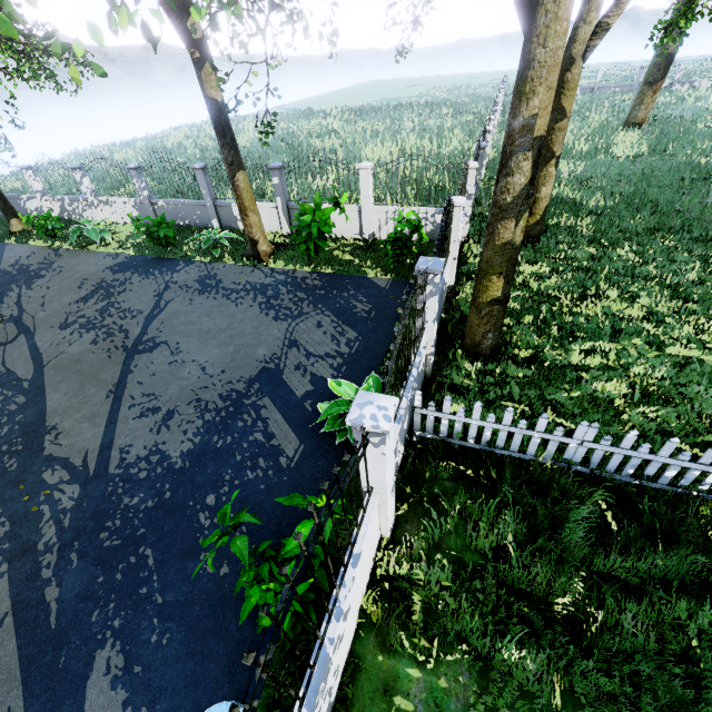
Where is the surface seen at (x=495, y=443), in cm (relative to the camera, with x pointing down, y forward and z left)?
(139, 567, -222)

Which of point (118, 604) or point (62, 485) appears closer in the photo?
point (118, 604)

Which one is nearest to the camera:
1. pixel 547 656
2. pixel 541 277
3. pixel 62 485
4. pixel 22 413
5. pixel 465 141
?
pixel 547 656

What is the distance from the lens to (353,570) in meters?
3.66

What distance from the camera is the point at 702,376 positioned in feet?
20.7

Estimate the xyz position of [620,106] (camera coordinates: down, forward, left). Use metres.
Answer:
(-18.77, 26.75, -19.85)

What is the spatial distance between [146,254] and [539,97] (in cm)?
1395

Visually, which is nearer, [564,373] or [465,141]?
[564,373]

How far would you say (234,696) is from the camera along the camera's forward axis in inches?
154

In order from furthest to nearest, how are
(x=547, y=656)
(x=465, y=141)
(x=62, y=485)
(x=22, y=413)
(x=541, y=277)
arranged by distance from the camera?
(x=465, y=141), (x=541, y=277), (x=22, y=413), (x=62, y=485), (x=547, y=656)

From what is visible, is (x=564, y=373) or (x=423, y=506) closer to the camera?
(x=423, y=506)

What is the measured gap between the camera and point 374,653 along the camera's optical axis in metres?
4.13

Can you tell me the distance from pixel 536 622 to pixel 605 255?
32.3 feet

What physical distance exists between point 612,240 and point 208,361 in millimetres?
11866

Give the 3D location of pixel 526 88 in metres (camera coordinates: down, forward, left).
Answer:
(-3.63, 4.83, -2.32)

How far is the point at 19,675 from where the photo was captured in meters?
4.18

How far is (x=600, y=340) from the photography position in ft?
23.6

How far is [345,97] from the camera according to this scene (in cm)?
6094

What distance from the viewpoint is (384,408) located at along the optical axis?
3510mm

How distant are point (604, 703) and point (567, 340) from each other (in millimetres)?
5776

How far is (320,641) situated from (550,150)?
11.0 meters

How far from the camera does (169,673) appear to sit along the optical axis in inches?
161

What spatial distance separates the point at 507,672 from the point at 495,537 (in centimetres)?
145
